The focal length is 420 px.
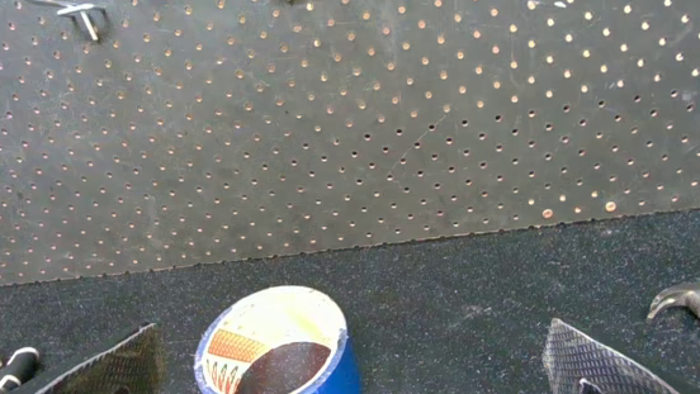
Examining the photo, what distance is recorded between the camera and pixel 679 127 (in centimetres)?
30.7

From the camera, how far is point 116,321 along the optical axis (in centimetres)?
35.5

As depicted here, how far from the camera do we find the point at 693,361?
22.9cm

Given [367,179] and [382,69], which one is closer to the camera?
[382,69]

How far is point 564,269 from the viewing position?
1.010 feet

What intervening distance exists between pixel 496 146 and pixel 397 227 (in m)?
0.107

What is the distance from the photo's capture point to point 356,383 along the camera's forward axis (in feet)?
0.804

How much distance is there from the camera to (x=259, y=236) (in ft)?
1.258

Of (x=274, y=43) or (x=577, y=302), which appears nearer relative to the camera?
(x=577, y=302)

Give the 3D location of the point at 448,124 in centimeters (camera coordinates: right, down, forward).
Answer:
(7.6, -5.6, 32.2)

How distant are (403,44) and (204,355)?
24.1 cm

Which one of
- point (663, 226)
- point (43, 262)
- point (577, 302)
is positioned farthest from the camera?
point (43, 262)

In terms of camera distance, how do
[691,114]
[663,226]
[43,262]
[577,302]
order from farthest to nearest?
1. [43,262]
2. [663,226]
3. [691,114]
4. [577,302]

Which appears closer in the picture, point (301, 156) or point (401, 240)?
point (301, 156)

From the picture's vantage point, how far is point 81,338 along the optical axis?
34.4 centimetres

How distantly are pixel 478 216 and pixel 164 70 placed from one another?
281 millimetres

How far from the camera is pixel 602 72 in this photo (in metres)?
0.295

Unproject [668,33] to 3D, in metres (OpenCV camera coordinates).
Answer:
(0.218, -0.112, 0.280)

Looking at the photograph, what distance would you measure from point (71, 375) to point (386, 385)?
213 millimetres

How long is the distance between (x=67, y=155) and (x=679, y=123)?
1.630 feet

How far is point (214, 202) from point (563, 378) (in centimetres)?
33.0

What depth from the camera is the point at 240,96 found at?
0.327 meters

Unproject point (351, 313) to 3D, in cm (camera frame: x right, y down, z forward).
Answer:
(0.1, 8.7, 31.1)
